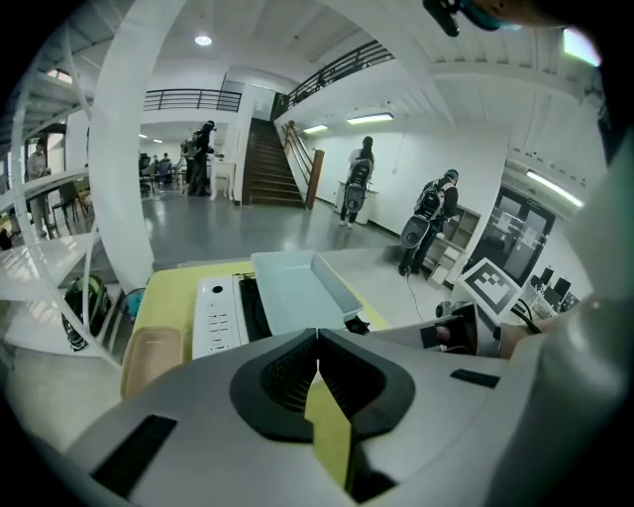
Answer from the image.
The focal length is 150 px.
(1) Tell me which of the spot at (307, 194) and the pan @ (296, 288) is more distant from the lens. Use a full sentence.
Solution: For the spot at (307, 194) versus the pan @ (296, 288), the deeper object is the spot at (307, 194).
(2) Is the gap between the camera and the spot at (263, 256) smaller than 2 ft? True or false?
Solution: True.
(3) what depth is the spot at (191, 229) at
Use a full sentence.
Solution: In this image, the depth of the spot at (191, 229) is roughly 4.8 ft.
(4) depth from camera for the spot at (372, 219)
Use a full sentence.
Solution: In camera coordinates, the spot at (372, 219) has a depth of 10.5 ft.
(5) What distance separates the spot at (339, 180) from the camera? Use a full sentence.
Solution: The distance between the lens and the spot at (339, 180) is 12.2 ft.
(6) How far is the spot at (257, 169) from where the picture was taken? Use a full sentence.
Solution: The spot at (257, 169) lies at roughly 9.6 ft from the camera.
